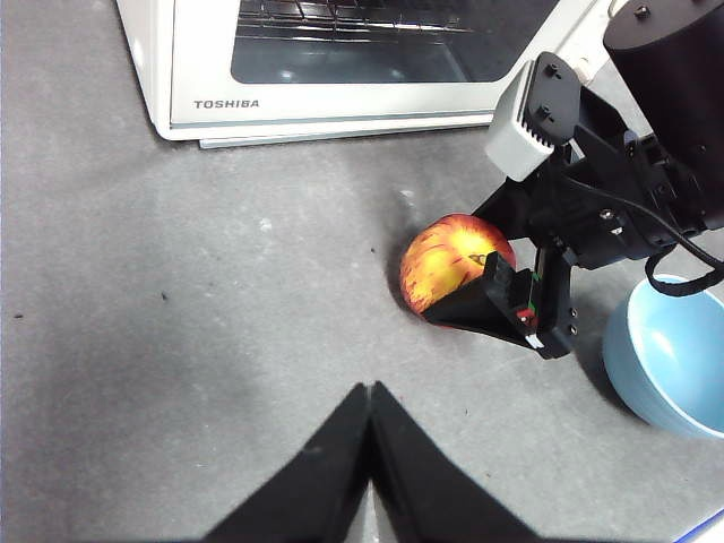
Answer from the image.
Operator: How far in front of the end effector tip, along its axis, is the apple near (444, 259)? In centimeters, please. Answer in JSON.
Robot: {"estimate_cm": 20.2}
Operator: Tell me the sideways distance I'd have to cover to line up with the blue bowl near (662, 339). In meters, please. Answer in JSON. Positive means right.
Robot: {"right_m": 0.241}
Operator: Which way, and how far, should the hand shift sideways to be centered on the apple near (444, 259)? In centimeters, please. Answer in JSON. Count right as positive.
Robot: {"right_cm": 4.5}
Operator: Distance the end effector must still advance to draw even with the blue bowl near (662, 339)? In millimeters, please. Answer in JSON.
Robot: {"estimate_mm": 277}
